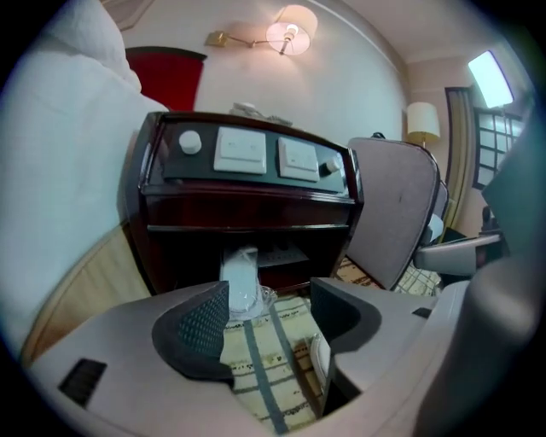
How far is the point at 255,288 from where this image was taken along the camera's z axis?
26.8cm

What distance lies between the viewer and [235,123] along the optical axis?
21.1 cm

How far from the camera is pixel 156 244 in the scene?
0.19 m

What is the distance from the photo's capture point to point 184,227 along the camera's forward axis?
19.1cm

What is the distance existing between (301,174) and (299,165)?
0.02m

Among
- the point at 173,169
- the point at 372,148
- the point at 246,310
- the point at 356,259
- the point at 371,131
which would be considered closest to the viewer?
the point at 173,169

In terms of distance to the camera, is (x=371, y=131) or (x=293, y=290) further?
(x=371, y=131)

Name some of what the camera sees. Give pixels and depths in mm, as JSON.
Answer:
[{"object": "plastic-wrapped slipper", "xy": [241, 280], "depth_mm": 270}]

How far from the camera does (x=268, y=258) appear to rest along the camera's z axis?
0.43 meters

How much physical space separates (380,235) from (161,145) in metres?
0.80

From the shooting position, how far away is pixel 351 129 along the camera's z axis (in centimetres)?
77.7

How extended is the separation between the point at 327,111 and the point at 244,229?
0.95 metres

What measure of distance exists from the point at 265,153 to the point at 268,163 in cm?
2.0

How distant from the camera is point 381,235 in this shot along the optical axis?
0.48 meters

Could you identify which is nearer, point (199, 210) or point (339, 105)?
point (199, 210)

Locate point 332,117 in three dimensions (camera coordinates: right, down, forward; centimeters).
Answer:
(42.6, -66.8, 70.2)

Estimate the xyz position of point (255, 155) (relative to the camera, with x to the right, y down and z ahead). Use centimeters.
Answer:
(-2.4, -10.1, 20.6)

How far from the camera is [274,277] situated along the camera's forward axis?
13.85 inches
